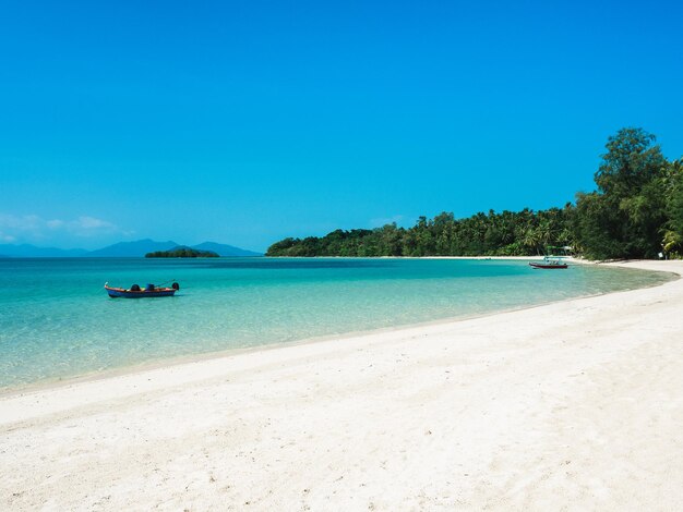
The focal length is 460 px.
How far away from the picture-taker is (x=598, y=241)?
68562mm

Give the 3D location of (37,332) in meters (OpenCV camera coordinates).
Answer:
(-12.04, 3.05, 18.39)

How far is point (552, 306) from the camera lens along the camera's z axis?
67.8 ft

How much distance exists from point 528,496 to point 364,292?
3070cm

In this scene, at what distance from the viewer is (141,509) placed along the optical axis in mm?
4273

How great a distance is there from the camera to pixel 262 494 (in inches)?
176

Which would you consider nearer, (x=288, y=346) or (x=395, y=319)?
(x=288, y=346)

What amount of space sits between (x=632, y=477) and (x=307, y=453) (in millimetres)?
3293

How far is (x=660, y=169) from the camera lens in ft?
211

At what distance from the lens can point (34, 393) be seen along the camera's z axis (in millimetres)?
9414

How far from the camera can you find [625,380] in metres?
7.52

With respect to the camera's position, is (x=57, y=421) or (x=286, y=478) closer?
(x=286, y=478)

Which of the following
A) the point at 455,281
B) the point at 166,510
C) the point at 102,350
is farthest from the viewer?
the point at 455,281

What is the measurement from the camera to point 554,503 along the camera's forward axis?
4.04m

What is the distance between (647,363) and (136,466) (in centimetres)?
858

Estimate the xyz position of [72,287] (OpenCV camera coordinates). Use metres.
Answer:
(-27.13, 3.14, 46.81)

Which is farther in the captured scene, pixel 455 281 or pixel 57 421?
pixel 455 281

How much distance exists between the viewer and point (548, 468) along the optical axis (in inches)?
183

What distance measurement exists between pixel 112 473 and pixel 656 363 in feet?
29.3

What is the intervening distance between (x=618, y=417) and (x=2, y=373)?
44.3ft

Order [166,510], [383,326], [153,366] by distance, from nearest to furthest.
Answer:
[166,510] → [153,366] → [383,326]

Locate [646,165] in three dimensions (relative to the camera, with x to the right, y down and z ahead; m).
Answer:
(42.58, -12.72, 64.81)

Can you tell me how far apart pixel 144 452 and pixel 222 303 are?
24.4 meters
